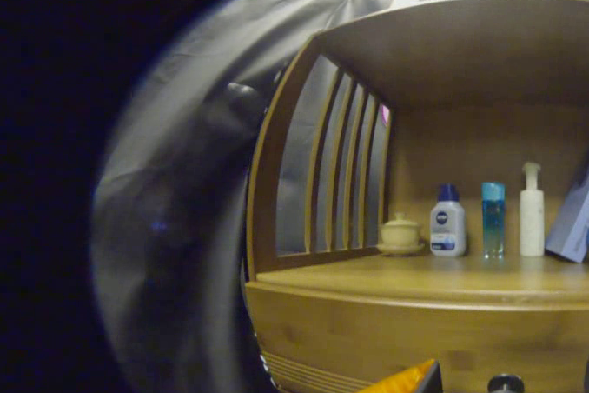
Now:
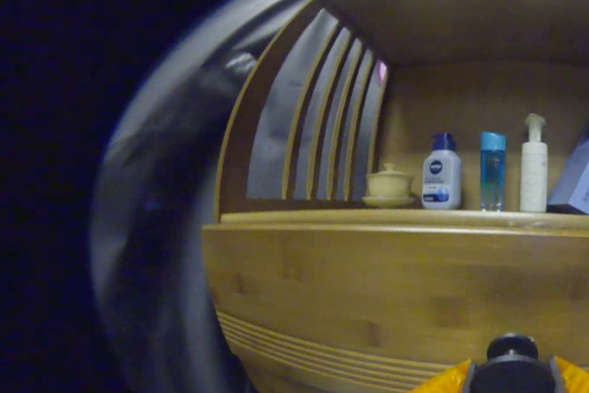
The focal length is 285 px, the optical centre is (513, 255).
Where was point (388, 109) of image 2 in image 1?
[394, 155]
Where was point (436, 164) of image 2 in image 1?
[442, 215]
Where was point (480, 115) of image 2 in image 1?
[481, 157]
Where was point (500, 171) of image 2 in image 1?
[501, 220]
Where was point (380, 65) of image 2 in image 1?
[383, 109]
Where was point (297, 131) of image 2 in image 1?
[314, 185]
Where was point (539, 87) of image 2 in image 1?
[534, 130]
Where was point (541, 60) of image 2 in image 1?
[536, 102]
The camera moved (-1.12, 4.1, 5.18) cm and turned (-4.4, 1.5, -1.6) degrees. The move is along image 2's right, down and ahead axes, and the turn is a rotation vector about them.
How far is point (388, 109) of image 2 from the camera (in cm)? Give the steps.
Same point in image 1: (394, 155)
Lens distortion: too large to triangulate
Depth by eye ≈ 46.8 cm
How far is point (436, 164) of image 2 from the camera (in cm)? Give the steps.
Same point in image 1: (442, 215)
Lens distortion: too large to triangulate
Depth by eye ≈ 40.8 cm
